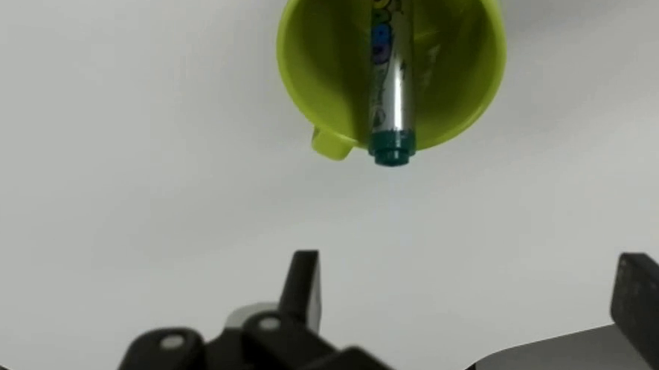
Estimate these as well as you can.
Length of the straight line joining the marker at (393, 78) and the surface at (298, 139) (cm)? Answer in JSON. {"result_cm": 15.1}
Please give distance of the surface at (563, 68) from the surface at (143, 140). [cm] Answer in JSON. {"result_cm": 27.4}
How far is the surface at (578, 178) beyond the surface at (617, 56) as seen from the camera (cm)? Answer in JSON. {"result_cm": 6.2}
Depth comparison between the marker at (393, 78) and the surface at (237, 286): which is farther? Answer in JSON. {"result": "surface at (237, 286)"}
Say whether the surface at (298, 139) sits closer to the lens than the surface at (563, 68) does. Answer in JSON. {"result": false}
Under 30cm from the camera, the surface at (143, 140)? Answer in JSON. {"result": false}
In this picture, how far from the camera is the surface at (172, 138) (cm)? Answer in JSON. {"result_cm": 37.9}
